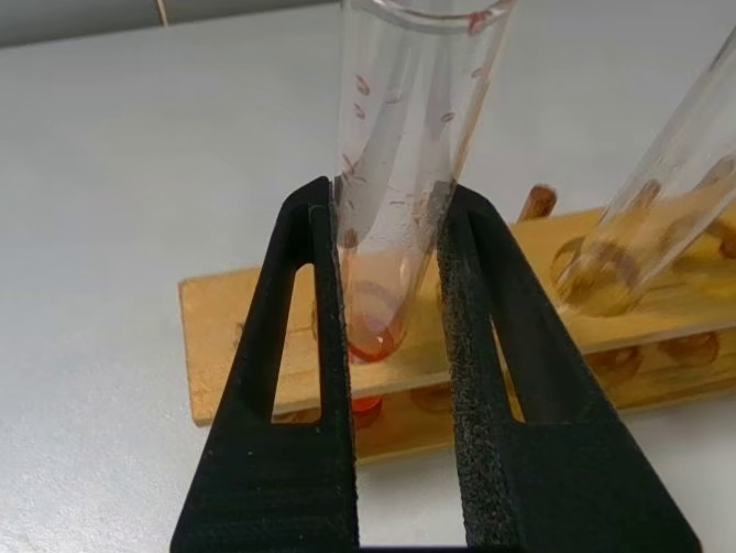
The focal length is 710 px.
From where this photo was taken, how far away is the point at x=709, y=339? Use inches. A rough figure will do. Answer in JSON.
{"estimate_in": 10}
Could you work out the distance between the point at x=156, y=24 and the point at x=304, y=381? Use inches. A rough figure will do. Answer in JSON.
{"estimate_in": 10}
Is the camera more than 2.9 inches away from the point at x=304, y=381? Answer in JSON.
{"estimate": true}
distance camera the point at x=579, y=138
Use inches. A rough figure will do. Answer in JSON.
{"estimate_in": 12}
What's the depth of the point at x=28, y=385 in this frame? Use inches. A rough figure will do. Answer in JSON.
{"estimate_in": 10}
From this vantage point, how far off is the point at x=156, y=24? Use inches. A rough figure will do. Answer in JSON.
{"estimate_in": 14}
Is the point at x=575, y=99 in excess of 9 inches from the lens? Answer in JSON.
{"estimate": true}
